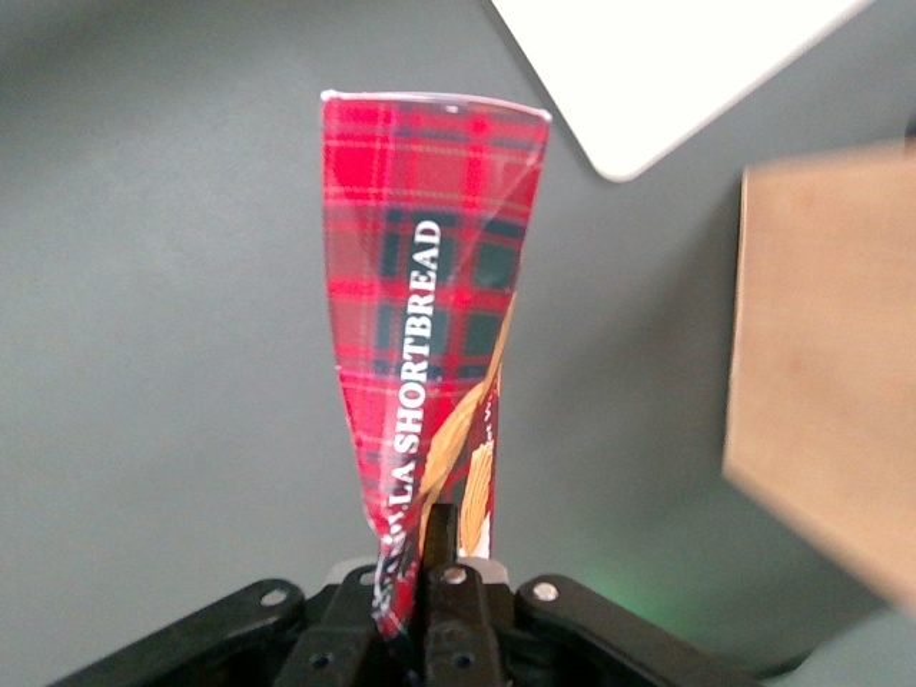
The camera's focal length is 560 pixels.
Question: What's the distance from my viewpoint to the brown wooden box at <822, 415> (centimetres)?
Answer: 51.5 cm

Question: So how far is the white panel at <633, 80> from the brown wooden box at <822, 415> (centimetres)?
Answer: 37.3 cm

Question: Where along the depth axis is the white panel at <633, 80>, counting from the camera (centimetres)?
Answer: 55.6 cm

